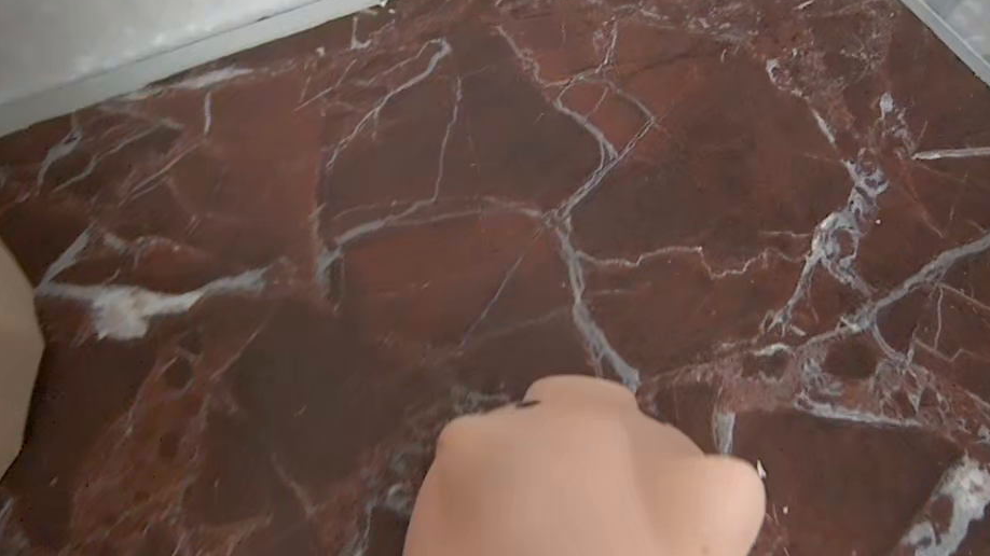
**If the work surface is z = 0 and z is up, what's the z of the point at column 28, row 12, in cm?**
It's 2.2 cm up.

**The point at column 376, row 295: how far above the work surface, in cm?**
It's 0.0 cm up.

